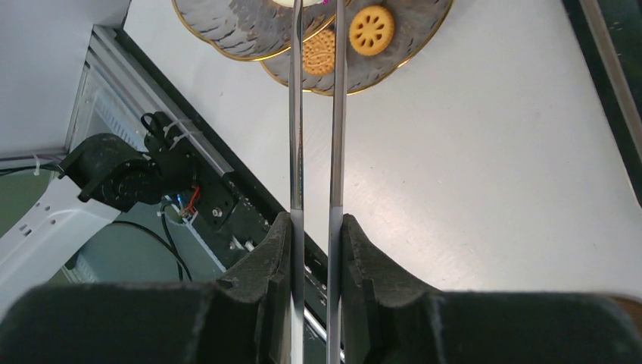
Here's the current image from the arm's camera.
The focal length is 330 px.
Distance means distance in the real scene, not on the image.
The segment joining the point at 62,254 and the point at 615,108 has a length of 21.5 inches.
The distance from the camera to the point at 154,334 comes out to 1.2 inches.
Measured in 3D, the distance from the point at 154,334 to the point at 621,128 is 12.8 inches.
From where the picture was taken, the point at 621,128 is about 9.5 inches away.
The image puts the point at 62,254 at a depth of 14.4 inches.
